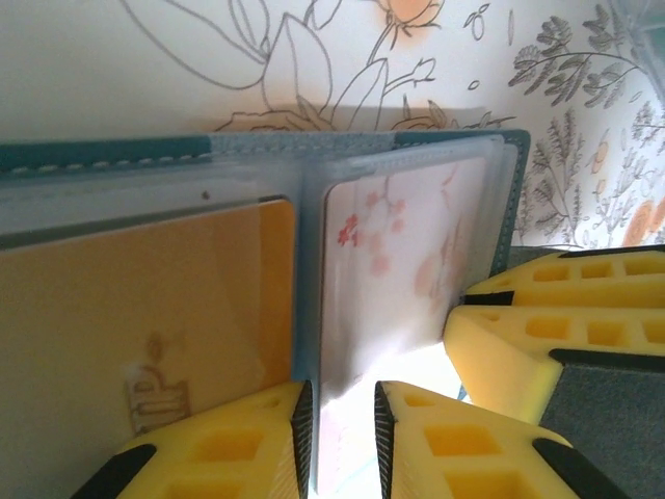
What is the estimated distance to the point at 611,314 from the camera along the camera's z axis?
0.097 metres

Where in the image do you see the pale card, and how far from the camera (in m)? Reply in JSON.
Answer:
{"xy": [405, 260], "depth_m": 0.096}

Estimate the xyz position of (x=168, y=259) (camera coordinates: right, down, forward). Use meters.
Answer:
(-0.025, 0.001, 0.060)

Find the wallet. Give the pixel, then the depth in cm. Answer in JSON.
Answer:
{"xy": [62, 156], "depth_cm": 5.6}

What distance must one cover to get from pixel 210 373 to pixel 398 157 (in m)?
0.056

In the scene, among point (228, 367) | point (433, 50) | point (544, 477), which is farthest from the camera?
point (433, 50)

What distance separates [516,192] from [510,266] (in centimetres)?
3.0

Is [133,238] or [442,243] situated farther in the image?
[442,243]

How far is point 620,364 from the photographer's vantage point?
0.265 feet

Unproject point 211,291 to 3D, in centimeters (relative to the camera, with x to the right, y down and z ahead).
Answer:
(-2.1, 0.7, 6.7)

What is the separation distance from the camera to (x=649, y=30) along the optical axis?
155mm

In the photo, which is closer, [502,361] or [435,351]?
[502,361]

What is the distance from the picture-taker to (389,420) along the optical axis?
0.230ft

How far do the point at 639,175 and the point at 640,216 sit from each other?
1.63 inches

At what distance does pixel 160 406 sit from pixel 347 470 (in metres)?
0.063

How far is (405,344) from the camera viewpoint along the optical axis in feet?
0.358

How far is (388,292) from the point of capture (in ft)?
0.310

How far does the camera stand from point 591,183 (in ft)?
0.587

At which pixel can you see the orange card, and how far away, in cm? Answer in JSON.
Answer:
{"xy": [156, 301], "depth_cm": 6.1}

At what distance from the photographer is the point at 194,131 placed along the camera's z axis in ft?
0.220
